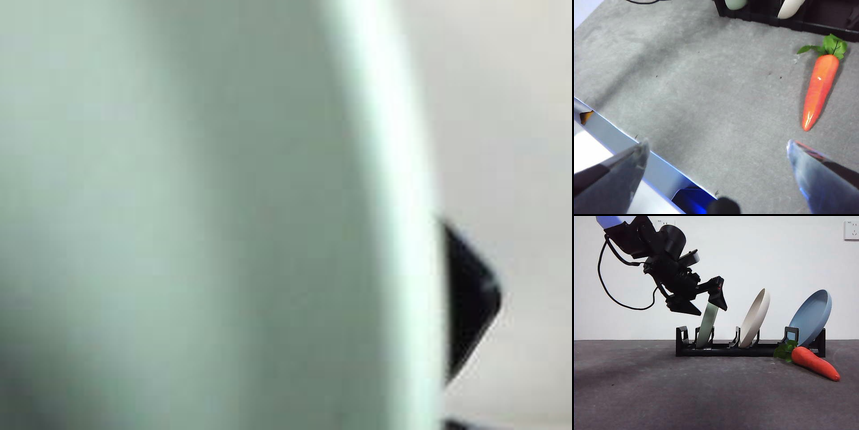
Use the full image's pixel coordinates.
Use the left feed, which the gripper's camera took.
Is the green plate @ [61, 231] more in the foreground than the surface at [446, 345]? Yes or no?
yes
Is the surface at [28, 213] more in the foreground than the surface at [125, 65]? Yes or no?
no
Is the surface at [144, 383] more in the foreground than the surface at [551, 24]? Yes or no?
yes
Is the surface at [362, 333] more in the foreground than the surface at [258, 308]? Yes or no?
yes
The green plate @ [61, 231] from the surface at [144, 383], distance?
about 3.0 centimetres
